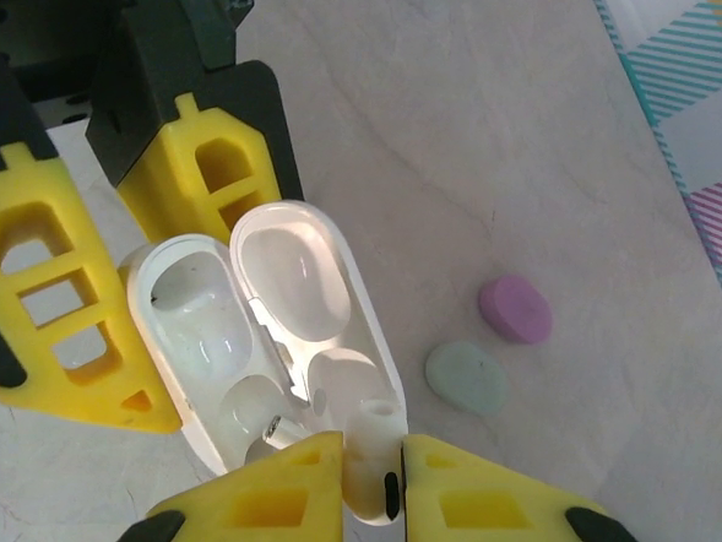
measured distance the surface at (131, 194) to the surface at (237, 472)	3.0 in
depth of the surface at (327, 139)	14.2 in
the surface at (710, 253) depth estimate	20.9 in
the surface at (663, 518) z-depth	15.8 in
